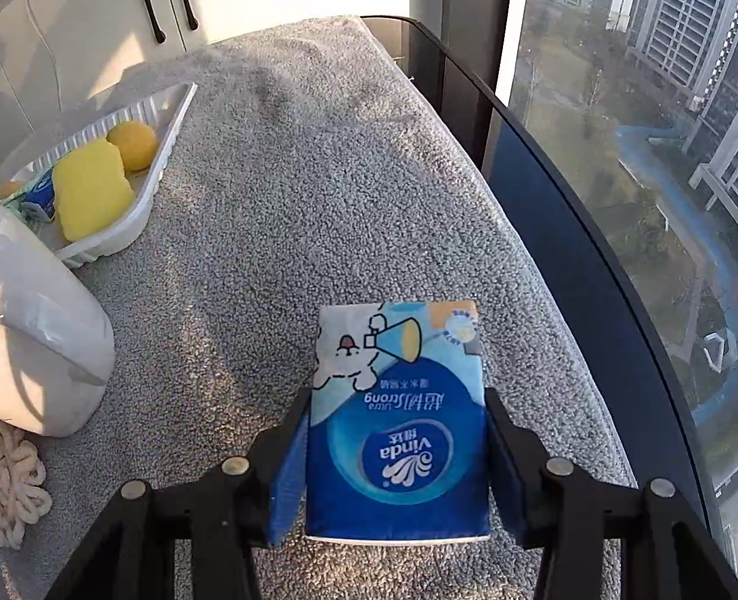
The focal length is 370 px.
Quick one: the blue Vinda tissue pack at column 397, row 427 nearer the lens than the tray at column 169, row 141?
Yes.
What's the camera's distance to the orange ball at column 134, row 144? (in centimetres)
21.7 centimetres.
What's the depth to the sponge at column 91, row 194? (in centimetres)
18.0 centimetres.
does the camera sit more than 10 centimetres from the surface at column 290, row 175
Yes.
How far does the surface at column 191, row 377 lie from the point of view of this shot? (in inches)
5.9 inches.
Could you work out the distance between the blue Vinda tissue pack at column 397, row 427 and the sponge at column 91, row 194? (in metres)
0.230 metres.
